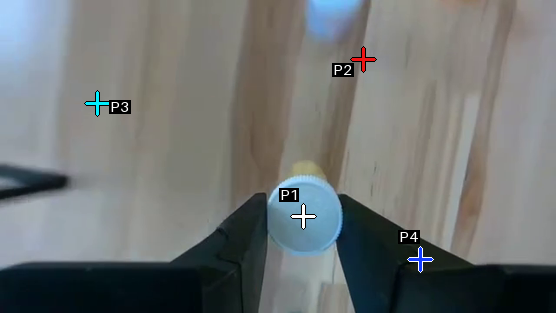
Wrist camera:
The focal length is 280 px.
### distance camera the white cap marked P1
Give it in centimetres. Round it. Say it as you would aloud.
Nine centimetres

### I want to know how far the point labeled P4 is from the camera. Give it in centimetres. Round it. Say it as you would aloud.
Six centimetres

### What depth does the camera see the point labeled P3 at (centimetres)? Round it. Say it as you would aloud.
Twenty-two centimetres

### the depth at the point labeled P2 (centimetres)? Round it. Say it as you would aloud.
Twenty-one centimetres

